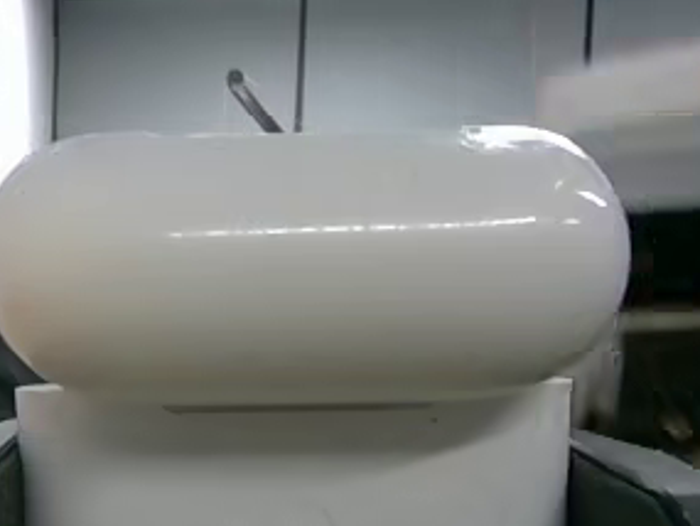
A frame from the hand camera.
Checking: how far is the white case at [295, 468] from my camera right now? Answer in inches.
3.4

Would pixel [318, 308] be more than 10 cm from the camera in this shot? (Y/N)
N.

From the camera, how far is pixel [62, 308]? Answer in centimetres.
7.5

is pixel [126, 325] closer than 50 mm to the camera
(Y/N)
N.

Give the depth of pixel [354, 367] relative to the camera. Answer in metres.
0.079

